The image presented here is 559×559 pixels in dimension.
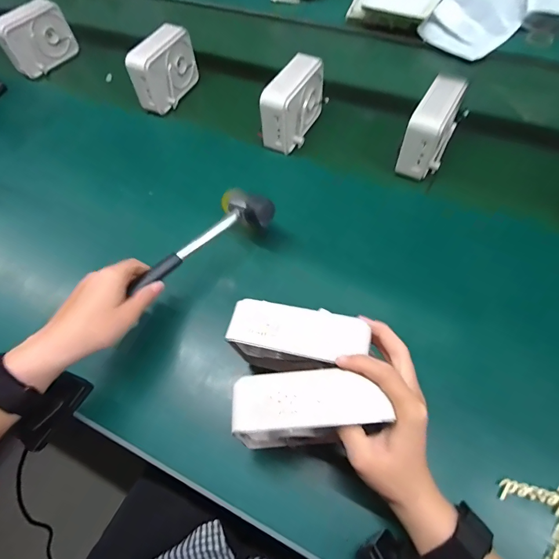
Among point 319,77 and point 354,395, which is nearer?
point 354,395

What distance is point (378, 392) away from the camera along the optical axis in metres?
0.276

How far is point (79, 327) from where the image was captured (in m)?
0.342

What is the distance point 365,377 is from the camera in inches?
11.13

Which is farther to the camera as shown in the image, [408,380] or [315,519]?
[315,519]

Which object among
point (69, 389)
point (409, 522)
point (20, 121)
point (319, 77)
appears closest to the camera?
point (409, 522)

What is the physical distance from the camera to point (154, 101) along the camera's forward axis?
63.9 cm

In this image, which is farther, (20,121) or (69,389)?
(20,121)

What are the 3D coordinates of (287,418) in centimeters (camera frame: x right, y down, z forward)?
(0.6, 10.4, 27.4)

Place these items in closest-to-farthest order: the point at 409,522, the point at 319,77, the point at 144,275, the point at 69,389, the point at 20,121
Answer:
the point at 409,522, the point at 69,389, the point at 144,275, the point at 319,77, the point at 20,121

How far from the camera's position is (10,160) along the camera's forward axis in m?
0.604

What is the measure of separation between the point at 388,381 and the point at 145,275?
0.276 metres

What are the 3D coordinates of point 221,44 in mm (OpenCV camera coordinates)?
(-170, -686, 1074)

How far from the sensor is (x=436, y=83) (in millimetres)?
502

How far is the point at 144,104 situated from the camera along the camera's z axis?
0.644m

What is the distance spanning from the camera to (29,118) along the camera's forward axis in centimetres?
66.8

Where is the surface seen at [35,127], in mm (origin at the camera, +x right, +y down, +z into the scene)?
(-433, -268, 650)

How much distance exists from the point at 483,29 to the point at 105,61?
0.755m

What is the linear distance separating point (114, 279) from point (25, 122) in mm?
501

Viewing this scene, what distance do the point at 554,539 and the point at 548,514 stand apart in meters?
0.022

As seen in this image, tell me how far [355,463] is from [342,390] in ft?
0.171

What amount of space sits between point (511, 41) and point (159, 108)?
66.9 cm

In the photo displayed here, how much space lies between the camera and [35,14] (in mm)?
691
